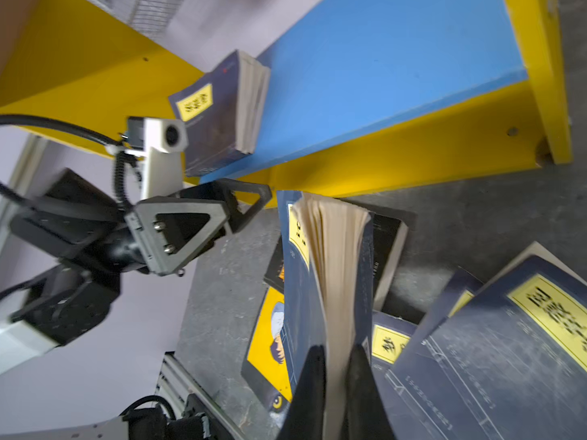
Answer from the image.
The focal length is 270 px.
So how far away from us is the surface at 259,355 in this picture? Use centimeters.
Looks like 45.7 centimeters.
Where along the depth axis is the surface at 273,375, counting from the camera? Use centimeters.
It's about 42.2 centimeters away.
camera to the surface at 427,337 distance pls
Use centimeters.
Its depth is about 24.6 centimeters.
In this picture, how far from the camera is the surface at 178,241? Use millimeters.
Maybe 267 millimeters.
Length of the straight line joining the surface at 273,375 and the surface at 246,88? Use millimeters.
Close to 388 millimeters.
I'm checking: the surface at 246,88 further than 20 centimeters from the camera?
yep
